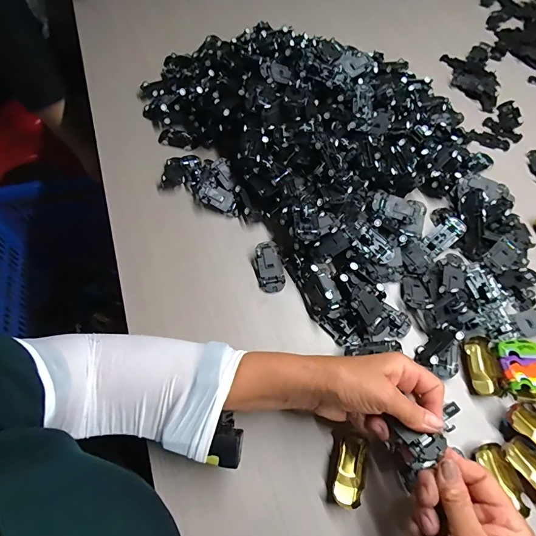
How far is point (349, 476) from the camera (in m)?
0.341
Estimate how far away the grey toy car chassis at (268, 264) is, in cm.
44.8
